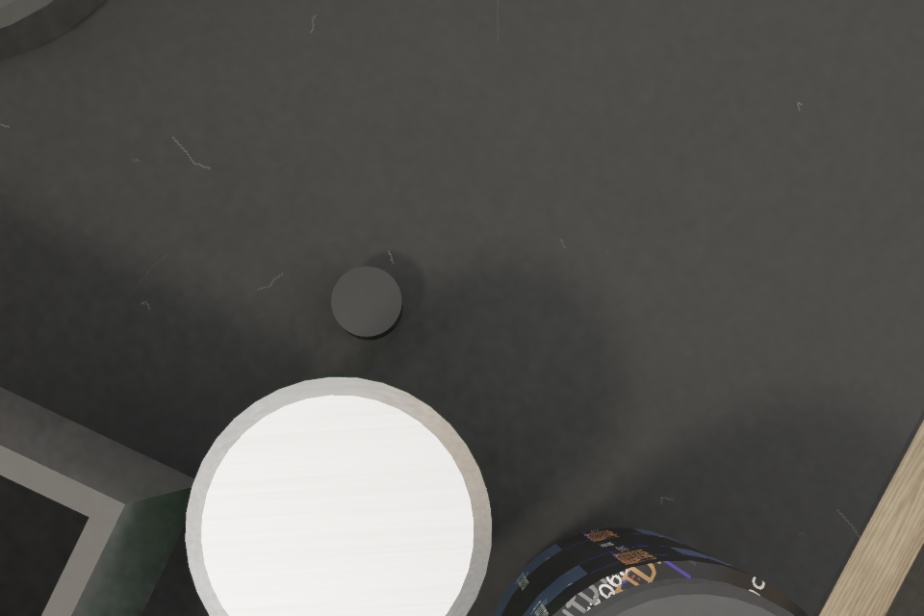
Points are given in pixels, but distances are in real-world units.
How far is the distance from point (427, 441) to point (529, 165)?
0.15 meters

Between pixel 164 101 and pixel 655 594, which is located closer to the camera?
pixel 655 594

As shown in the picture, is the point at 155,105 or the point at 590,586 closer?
the point at 590,586

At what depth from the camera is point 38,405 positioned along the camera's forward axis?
0.46 meters

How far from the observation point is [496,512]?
18.09 inches

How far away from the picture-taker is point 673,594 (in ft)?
1.06

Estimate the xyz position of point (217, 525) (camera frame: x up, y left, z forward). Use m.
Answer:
(-0.046, 0.052, 0.337)

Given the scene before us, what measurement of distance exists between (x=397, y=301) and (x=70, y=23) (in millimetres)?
126

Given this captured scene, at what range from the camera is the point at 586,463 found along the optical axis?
461mm

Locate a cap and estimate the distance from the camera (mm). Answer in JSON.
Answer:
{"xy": [367, 303], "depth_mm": 444}

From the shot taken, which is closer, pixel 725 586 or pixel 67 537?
pixel 725 586

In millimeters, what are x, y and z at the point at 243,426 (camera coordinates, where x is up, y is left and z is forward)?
(-25, 47, 340)

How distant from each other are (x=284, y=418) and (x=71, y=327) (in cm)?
14.5

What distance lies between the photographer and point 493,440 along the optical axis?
461mm

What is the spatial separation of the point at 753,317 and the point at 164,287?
173 mm

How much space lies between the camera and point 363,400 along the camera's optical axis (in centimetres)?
33.9

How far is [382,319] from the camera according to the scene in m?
0.44

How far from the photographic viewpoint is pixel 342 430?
33.9 cm
